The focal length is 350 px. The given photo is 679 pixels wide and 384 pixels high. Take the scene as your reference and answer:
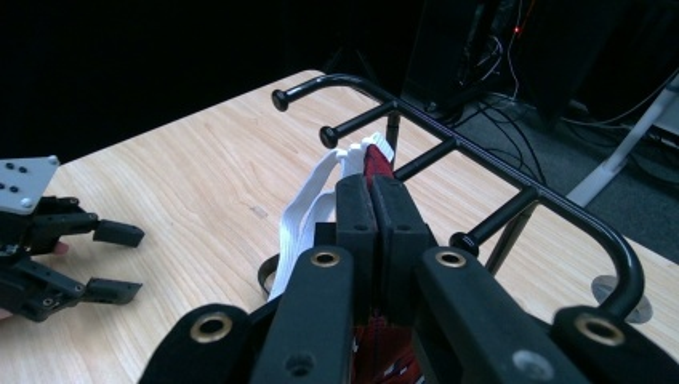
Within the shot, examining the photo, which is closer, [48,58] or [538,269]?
[538,269]

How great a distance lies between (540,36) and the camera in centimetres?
153.6

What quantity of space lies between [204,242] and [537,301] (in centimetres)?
33.1

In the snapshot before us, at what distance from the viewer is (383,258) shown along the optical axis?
3.24 inches

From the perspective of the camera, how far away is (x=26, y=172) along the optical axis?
244 millimetres

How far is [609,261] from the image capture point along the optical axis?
14.04 inches

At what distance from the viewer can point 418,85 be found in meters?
1.67

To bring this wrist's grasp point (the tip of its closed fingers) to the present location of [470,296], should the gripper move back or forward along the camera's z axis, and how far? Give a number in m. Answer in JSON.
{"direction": "back", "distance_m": 0.052}

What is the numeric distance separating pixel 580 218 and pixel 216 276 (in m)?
0.30

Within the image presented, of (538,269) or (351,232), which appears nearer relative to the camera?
(351,232)

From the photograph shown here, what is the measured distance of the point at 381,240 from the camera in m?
0.08

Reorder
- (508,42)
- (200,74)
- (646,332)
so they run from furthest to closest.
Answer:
(508,42)
(200,74)
(646,332)

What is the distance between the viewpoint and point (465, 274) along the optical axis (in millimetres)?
66

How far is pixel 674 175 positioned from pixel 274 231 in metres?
1.85

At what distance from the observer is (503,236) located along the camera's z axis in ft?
0.59

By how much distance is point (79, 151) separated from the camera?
0.89 metres

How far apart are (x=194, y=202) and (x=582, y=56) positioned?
1.44 metres

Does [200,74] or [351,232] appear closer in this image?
[351,232]

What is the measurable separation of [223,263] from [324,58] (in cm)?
124.0

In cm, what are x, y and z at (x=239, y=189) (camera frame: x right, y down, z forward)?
(-11.8, -0.2, 41.5)

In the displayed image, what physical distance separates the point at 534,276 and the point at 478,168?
0.520 ft

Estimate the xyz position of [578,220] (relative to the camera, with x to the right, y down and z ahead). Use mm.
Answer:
(98, 12, 142)

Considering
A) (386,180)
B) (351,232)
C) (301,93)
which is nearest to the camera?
(351,232)

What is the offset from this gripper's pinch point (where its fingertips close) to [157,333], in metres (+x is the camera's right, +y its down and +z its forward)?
(-0.162, 0.114, 0.181)

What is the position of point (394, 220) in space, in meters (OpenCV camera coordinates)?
(0.013, 0.007, 0.083)

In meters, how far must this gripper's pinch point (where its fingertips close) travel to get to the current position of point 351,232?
0.03

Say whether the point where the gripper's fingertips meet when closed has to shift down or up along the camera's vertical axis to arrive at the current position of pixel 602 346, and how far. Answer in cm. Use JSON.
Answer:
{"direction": "down", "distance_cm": 1.7}
